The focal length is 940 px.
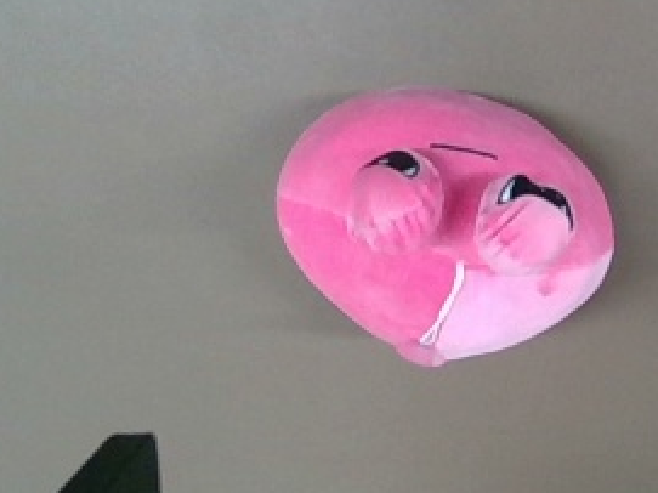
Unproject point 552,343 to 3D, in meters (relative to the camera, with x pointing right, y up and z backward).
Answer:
(0.147, -0.064, -0.617)

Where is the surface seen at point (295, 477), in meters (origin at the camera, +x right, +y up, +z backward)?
(-0.020, -0.154, -0.670)

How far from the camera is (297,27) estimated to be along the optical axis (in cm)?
60.1

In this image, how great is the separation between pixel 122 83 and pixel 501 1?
0.249m

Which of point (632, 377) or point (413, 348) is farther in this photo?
point (632, 377)

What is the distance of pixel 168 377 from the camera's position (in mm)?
669

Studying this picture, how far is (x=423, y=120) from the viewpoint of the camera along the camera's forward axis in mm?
493

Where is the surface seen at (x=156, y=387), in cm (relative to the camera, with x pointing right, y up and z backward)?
(-11.2, -9.2, -67.3)

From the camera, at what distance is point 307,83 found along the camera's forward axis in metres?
0.608

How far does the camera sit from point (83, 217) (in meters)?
0.654

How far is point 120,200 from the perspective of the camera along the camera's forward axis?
0.647 metres

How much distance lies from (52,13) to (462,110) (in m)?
0.288

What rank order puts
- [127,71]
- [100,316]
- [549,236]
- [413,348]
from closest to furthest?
[549,236]
[413,348]
[127,71]
[100,316]

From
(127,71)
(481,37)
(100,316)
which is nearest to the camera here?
(481,37)

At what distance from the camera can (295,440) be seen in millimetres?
664

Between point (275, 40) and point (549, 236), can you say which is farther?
point (275, 40)

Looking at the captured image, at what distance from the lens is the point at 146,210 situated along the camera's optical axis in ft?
2.118

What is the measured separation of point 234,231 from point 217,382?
10.4 cm

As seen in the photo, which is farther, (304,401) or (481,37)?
(304,401)

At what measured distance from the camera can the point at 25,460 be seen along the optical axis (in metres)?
0.701

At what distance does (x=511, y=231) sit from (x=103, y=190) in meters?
0.318

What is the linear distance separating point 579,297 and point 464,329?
0.070 meters
